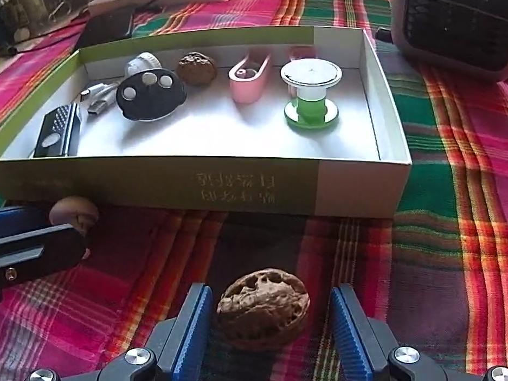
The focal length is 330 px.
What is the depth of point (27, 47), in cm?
40.0
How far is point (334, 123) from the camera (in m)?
0.194
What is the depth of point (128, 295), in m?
0.133
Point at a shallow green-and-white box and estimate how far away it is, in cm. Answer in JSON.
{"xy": [302, 178], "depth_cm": 13.3}
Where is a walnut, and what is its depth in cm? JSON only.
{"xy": [263, 310], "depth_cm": 10.1}
